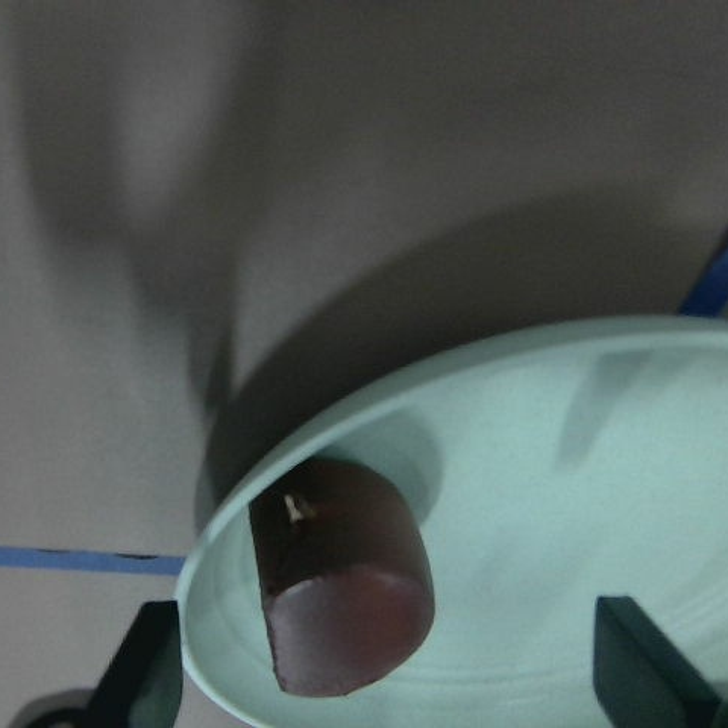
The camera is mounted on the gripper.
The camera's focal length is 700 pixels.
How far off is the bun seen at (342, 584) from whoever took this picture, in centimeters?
The camera is 14.4 cm from the bun seen at (342, 584).

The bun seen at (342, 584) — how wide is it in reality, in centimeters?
roughly 3.9 cm

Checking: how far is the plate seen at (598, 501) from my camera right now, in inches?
Somewhere near 7.6 in.

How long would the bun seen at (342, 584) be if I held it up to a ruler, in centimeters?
It comes to about 5.8 cm.

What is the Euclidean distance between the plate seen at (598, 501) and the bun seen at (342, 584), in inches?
Approximately 3.4 in.

